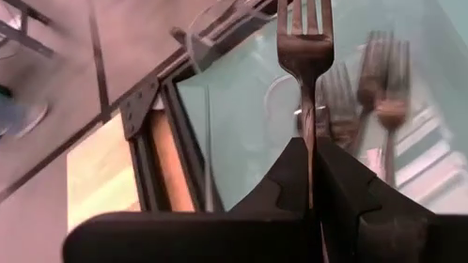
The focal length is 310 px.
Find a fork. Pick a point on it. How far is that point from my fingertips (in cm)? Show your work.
Where the fingertips would meet: pixel (308, 150), depth ≈ 11.0 cm
Fork: pixel (393, 104), depth ≈ 25.3 cm
Forward = object depth − fingertip depth = 25.3 − 11.0 = 14.3 cm
Right of the fingertips ≈ 8.5 cm
Down from the fingertips ≈ -1.3 cm
Total distance = √(forward² + right² + down²) = √(14.3² + 8.5² + (-1.3)²) = 16.7 cm
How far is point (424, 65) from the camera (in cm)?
26.0
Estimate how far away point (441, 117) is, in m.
0.235
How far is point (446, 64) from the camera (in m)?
0.252
